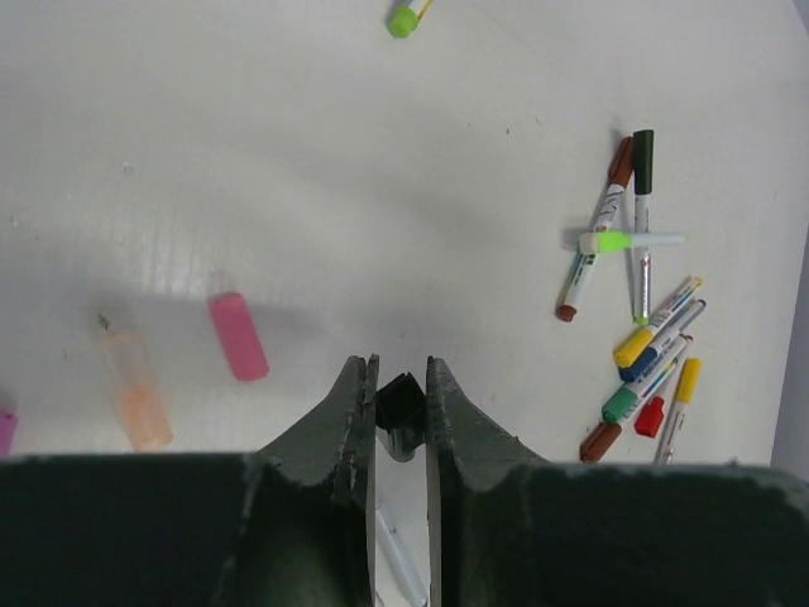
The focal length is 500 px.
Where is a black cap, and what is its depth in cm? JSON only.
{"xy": [645, 138], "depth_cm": 31.4}
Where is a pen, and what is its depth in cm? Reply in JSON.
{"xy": [620, 173], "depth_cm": 32.5}
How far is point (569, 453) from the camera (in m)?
0.333
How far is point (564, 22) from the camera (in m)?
0.285
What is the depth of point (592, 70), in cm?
30.7
